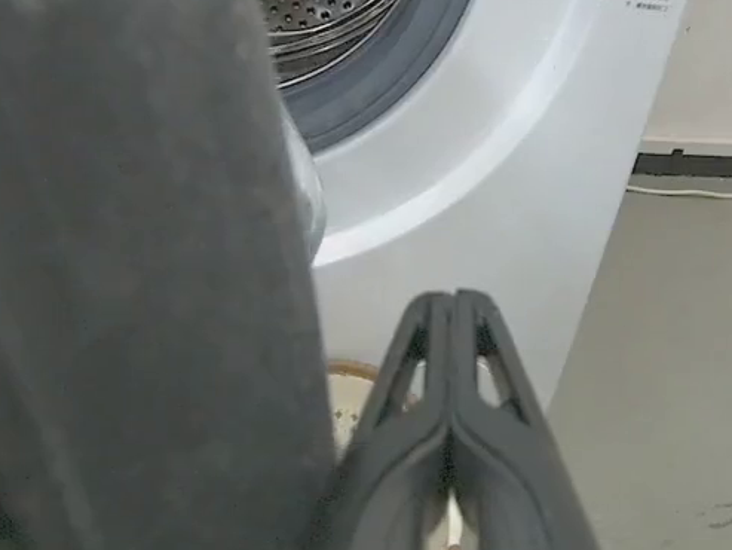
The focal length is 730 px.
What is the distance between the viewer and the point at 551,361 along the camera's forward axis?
2.077 ft

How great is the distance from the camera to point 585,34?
439 millimetres

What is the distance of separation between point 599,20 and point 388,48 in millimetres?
133

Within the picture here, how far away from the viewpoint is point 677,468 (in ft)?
2.336

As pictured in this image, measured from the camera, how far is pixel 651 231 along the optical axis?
1.040m

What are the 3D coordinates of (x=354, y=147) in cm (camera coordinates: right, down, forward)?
(-0.8, -8.6, 50.2)

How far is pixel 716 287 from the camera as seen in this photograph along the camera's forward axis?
0.946 metres

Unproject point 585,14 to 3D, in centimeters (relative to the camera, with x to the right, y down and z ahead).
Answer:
(13.6, -16.3, 43.7)

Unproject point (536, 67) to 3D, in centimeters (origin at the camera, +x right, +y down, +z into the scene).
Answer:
(11.2, -13.7, 46.8)

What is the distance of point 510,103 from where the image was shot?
0.483 m

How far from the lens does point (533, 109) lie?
476 millimetres

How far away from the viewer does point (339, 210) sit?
20.78 inches

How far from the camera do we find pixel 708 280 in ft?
3.152
